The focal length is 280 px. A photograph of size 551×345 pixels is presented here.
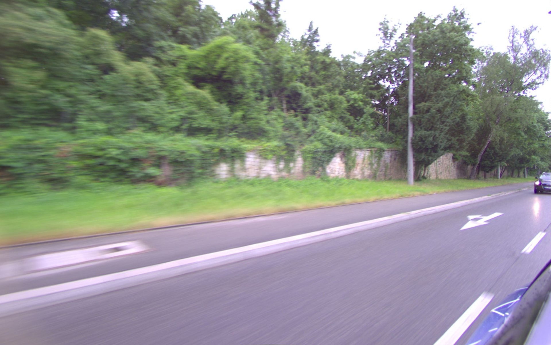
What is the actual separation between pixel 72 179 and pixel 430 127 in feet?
72.7

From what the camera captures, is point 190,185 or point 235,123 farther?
point 235,123

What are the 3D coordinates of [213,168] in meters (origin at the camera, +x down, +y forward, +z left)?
(-0.02, 13.11, 2.66)

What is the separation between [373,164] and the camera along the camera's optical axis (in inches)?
877

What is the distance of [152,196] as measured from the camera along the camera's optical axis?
30.1 feet

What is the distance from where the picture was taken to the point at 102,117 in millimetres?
11667

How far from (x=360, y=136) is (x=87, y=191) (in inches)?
763

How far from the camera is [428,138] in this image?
20752mm

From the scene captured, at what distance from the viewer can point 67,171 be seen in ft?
30.2

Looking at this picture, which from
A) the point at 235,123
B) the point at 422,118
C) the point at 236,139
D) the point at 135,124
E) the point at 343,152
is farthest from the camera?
the point at 422,118

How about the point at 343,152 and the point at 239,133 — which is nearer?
the point at 239,133

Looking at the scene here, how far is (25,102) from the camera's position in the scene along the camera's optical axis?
1004 centimetres

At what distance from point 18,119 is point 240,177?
8.47 metres

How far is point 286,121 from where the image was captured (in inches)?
718

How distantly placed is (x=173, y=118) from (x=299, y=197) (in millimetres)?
6727

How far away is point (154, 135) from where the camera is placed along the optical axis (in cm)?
1267

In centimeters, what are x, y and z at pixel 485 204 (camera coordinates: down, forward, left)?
(159, 1329, -999)

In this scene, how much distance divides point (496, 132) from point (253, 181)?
33.2m

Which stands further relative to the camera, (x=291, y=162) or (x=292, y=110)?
(x=292, y=110)

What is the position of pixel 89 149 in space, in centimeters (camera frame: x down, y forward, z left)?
(-62, 962, 614)

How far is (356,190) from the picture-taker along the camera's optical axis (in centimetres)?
1470

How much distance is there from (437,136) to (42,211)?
23.1 metres

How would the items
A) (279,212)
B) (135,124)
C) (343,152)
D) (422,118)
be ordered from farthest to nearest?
1. (422,118)
2. (343,152)
3. (135,124)
4. (279,212)
